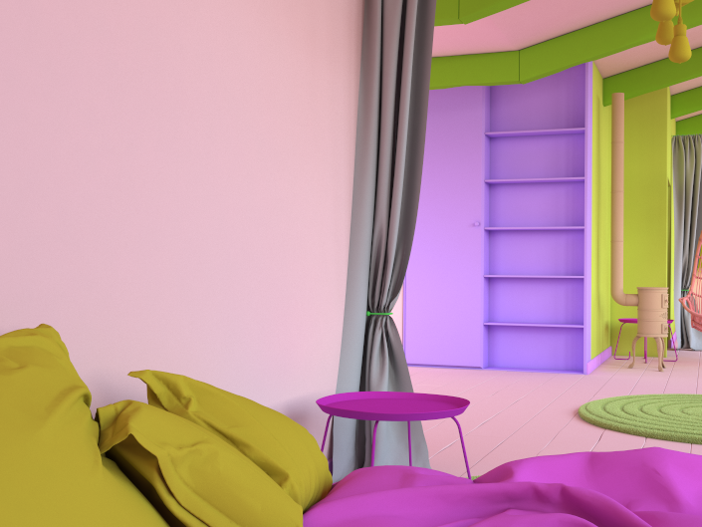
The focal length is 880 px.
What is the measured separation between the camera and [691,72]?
912cm

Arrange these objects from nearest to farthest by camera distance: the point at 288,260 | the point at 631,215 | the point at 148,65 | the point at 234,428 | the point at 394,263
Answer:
1. the point at 234,428
2. the point at 148,65
3. the point at 288,260
4. the point at 394,263
5. the point at 631,215

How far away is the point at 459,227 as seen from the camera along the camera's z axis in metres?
8.77

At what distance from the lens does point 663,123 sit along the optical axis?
10.1 metres

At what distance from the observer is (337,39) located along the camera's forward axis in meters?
4.04

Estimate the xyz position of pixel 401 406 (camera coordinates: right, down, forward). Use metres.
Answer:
(0.20, 0.56, 3.46)

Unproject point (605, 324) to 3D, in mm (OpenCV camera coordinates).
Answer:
(2871, 684, 9857)

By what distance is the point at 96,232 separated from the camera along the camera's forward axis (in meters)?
2.48

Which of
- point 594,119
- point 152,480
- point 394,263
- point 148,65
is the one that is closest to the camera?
point 152,480

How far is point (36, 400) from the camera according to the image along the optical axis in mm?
1664

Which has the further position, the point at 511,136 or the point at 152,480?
the point at 511,136

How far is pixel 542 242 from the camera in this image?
8.71 m

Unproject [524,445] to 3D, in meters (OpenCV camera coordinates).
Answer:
(0.96, 1.01, 4.86)

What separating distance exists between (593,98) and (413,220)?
17.0 ft

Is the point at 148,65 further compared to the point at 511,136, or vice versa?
the point at 511,136

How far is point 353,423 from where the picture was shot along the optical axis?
4074 mm

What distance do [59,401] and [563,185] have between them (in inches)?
295

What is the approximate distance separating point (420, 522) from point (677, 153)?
1045cm

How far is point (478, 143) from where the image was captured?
343 inches

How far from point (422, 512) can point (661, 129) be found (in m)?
9.04

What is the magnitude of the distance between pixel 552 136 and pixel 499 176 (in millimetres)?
650

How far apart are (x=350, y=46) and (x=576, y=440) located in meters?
2.55

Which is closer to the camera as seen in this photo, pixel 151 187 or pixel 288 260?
pixel 151 187
